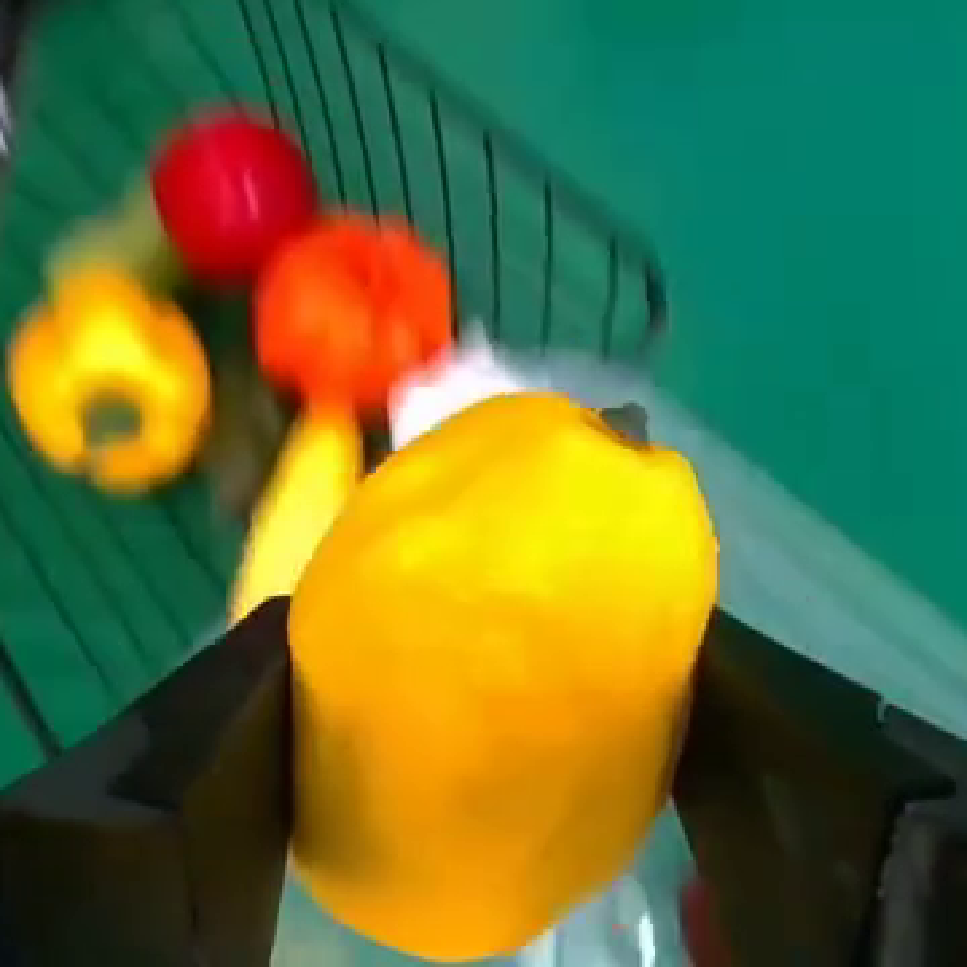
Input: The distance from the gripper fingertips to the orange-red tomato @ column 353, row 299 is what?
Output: Around 25.5 cm, I'd say.
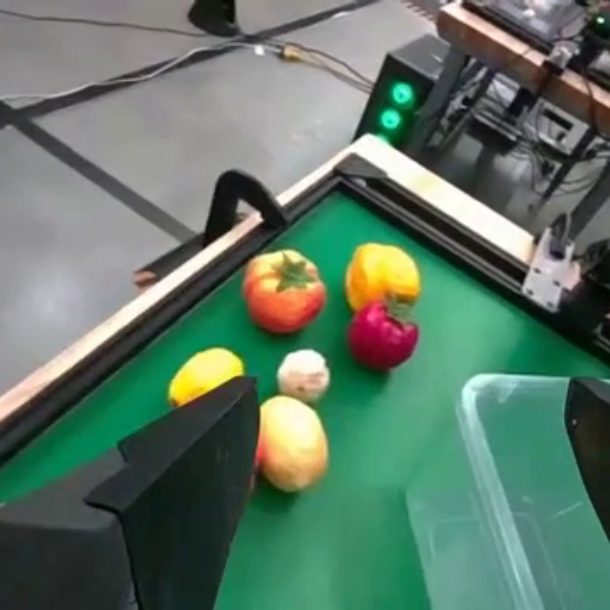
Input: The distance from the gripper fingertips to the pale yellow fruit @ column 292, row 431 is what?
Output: Around 33.1 cm, I'd say.
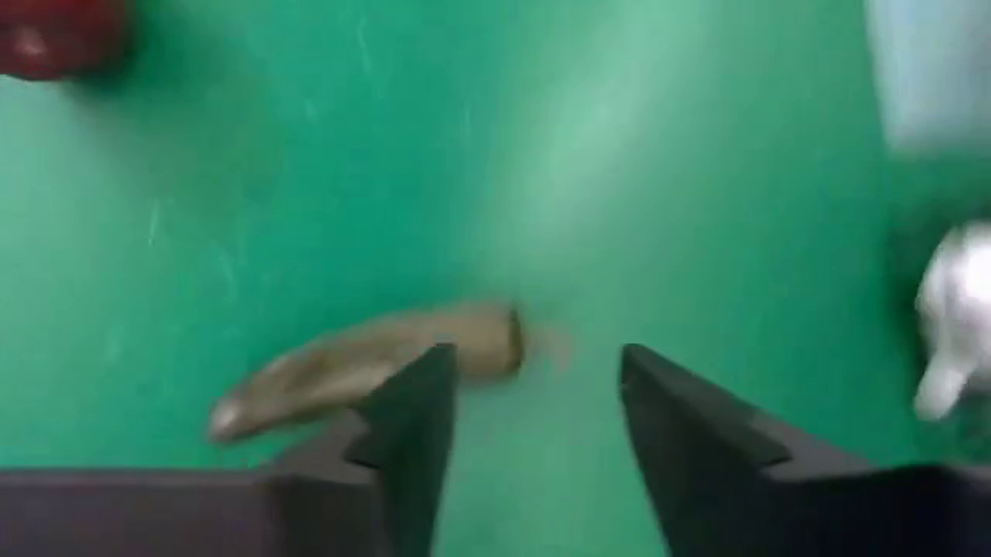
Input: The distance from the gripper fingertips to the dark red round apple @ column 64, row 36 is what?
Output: Around 22.0 cm, I'd say.
